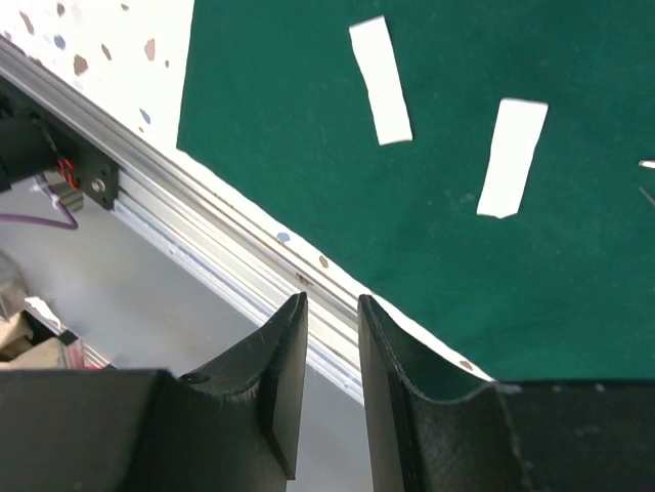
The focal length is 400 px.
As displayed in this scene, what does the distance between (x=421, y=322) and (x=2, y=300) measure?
2.578 ft

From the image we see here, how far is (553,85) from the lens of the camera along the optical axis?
202 mm

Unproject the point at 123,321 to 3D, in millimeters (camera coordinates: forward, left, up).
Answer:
(623, 331, -107)

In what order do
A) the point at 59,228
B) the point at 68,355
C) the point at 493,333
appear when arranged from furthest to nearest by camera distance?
1. the point at 68,355
2. the point at 59,228
3. the point at 493,333

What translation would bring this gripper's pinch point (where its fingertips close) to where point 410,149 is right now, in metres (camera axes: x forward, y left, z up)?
(0.106, -0.049, 0.083)

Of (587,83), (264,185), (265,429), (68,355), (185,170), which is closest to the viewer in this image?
(265,429)

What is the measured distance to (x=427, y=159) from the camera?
25.4 centimetres

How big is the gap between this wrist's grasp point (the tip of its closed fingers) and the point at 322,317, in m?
0.248

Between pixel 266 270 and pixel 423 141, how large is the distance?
0.684ft

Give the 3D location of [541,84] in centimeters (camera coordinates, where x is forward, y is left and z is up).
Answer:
(20.4, -10.5, 8.6)

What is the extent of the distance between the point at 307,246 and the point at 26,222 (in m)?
0.513

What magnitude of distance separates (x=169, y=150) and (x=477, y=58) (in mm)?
278

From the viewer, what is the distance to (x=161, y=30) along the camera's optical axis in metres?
0.302

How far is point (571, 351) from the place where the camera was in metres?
0.276

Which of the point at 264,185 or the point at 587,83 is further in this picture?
the point at 264,185

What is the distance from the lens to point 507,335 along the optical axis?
0.967 ft

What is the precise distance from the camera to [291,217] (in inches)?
13.25

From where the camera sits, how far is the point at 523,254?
256 mm

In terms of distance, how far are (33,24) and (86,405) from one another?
1.567 ft

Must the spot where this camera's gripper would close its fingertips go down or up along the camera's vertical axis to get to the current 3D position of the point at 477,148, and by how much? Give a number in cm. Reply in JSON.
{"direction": "up", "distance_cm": 7.9}

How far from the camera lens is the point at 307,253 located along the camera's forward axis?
0.356 m

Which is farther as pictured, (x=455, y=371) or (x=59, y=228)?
(x=59, y=228)

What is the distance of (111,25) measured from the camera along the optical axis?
0.324m

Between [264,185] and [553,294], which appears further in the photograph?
[264,185]

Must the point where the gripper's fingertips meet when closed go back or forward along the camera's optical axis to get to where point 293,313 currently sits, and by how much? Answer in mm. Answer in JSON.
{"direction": "back", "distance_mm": 30}

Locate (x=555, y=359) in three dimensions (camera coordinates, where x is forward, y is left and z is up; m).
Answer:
(0.286, -0.157, -0.076)

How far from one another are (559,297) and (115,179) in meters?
0.429
